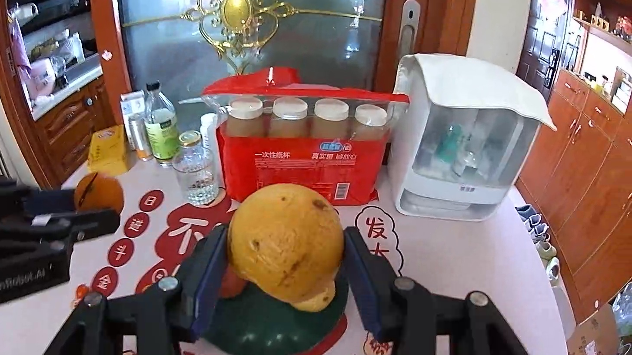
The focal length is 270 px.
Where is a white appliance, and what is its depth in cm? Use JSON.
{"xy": [464, 137], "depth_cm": 36.9}
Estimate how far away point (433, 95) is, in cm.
31.4
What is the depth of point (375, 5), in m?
0.43
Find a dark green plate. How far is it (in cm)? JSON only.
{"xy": [254, 325], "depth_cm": 30.7}
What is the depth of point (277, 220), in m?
0.10
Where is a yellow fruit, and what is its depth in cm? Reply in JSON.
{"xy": [285, 233], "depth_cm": 9.5}
